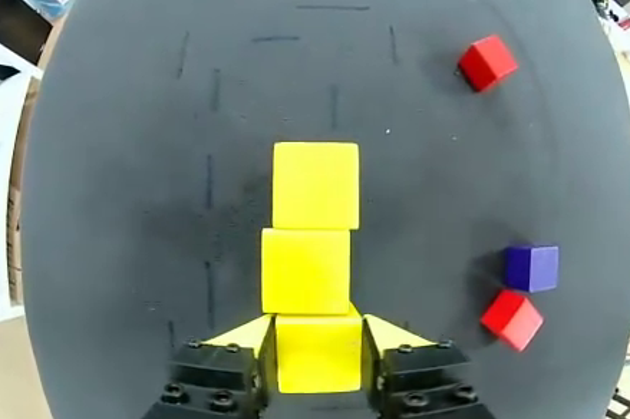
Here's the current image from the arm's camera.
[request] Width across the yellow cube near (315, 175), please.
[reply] Approx. 2.9 centimeters
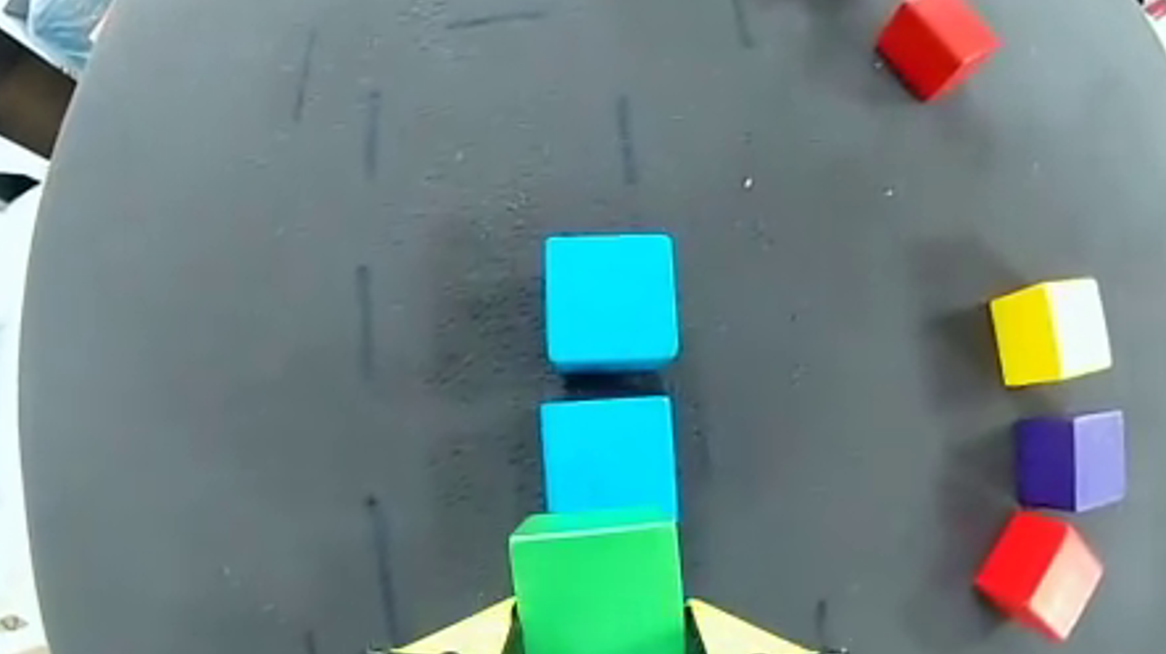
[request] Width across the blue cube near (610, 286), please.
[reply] Approx. 3.0 centimeters
